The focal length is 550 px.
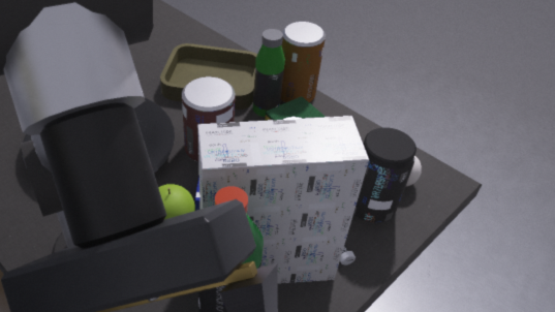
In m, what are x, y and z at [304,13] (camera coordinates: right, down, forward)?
(0.114, -0.619, 2.464)

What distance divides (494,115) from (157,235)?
2.008 m

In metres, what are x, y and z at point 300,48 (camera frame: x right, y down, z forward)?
(0.033, -0.162, 0.845)

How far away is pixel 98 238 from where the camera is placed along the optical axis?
0.238m

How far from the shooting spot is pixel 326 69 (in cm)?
218.4

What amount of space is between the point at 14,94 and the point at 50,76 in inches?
0.99

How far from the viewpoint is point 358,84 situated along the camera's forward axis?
6.997 ft

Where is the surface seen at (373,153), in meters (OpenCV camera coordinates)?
(0.115, -0.003, 0.689)

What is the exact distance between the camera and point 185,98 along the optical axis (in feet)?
2.466

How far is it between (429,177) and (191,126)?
352 mm

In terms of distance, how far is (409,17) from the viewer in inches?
98.28

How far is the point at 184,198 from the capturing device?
697mm

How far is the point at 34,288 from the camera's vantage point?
24.2 centimetres

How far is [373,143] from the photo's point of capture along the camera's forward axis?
702mm

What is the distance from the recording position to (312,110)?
87.6 cm
